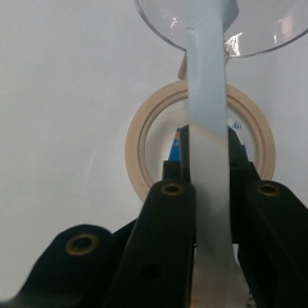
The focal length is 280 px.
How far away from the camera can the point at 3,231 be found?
0.727ft

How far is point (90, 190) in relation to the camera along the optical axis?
22.8 centimetres

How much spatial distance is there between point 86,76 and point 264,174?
0.554ft

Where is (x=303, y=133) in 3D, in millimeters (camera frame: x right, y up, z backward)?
(140, 20, -246)

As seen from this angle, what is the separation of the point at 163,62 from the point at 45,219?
16.3 centimetres

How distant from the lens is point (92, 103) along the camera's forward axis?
0.24 m

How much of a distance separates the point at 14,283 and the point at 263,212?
0.21m

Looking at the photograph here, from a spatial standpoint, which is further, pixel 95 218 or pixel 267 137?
pixel 95 218

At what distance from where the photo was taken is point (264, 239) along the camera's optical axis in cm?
6.2

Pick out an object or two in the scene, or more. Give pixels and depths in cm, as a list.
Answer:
- flat pale-blue strip [208,129]: 8.6 cm

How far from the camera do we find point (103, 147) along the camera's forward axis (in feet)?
0.77

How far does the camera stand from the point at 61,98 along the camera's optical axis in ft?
0.78

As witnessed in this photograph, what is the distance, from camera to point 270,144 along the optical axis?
14.5cm

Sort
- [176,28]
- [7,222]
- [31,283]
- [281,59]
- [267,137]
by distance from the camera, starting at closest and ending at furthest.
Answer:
[31,283] → [176,28] → [267,137] → [7,222] → [281,59]

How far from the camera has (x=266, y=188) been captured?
0.08 m

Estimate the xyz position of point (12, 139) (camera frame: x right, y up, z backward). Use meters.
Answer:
(-0.110, 0.012, -0.231)

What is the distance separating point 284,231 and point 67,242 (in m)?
0.05

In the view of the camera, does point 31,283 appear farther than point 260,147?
No
